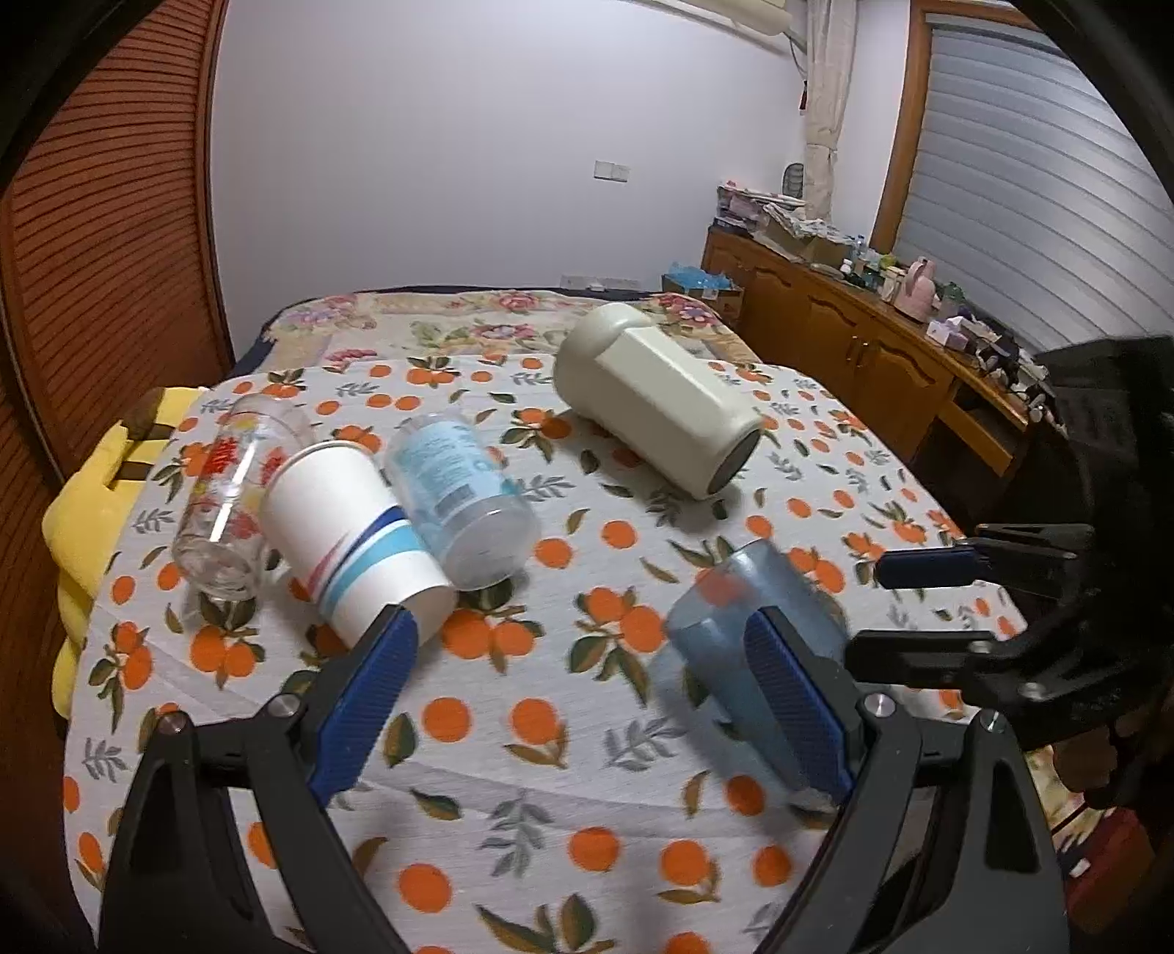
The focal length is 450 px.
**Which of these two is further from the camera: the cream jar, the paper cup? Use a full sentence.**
Comparing the paper cup and the cream jar, the more distant object is the cream jar.

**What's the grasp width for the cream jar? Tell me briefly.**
The cream jar measures 75 millimetres across.

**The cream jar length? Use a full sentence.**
Based on the photo, the length of the cream jar is estimated at 147 millimetres.

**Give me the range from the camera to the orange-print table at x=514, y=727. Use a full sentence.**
In camera coordinates, the orange-print table has a depth of 168 millimetres.

